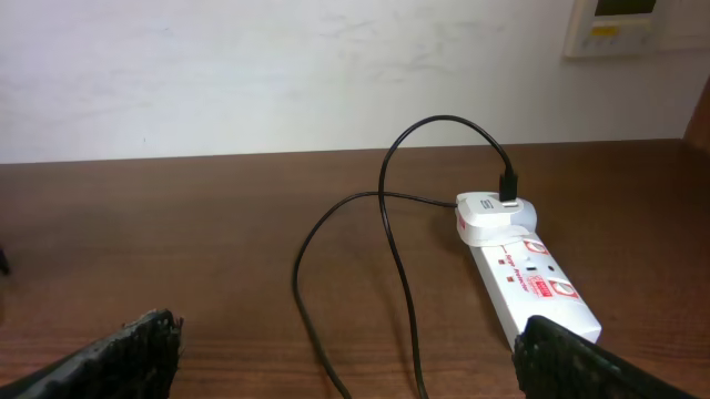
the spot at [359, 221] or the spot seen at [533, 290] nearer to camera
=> The spot seen at [533, 290], I think.
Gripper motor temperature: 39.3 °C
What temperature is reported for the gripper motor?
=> 39.3 °C
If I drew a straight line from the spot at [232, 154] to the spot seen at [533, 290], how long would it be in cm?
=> Somewhere around 51.3 cm.
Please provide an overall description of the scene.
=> A white power strip with red markings lies on a brown wooden surface, with a white charger plugged into it and a black cable looping away. A pale wall stands behind, with part of a white device with a dark display mounted at the upper right. Two dark gripper fingers are visible at the lower edge of the view.
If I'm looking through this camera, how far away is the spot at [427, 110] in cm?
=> Somewhere near 59.3 cm.
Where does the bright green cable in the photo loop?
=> The looping cable is black rather than bright green, and it curves above and across the brown surface.
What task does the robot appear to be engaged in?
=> It appears to be handling a charger and its cable at a power strip, perhaps to plug or unplug something.
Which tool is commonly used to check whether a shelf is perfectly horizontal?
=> A spirit level.
